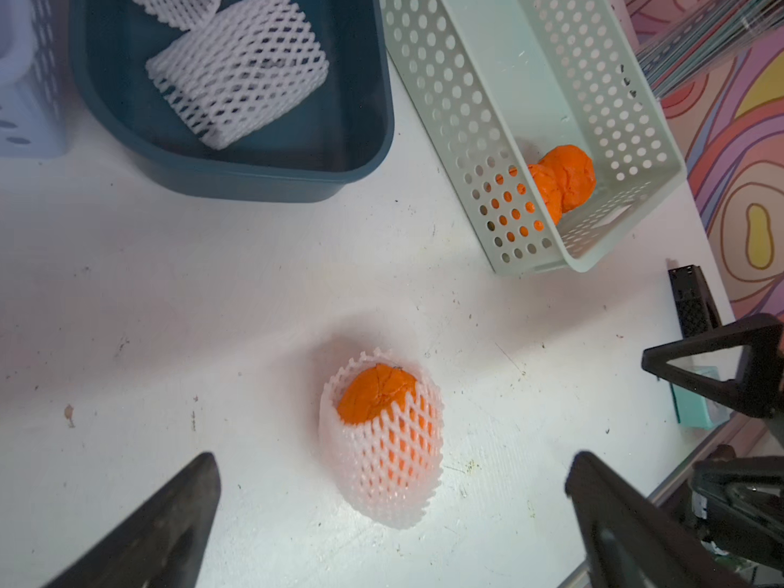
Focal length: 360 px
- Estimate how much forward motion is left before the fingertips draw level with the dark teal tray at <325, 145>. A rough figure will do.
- 23 centimeters or so.
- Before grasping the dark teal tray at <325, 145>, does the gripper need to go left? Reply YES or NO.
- YES
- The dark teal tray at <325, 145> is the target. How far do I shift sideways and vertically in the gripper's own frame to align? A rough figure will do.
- It's 5 centimeters left and 4 centimeters up in the gripper's frame.
